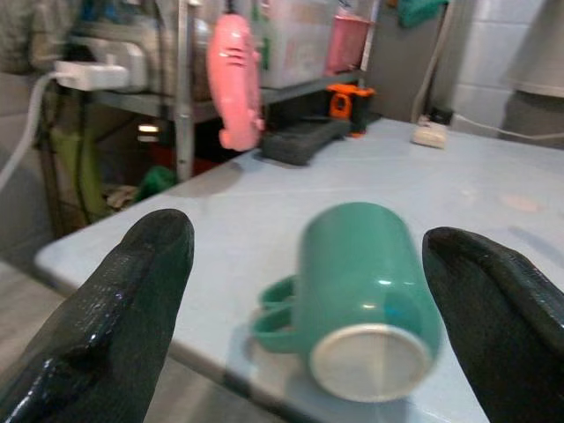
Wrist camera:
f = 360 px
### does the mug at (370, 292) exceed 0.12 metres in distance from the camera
yes

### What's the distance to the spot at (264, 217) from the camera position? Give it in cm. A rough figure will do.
37 centimetres

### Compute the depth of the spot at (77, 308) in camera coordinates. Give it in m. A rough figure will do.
0.06 metres

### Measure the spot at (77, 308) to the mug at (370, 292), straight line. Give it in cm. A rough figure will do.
13 centimetres

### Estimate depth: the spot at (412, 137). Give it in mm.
676 millimetres

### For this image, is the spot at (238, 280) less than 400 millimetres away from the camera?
yes

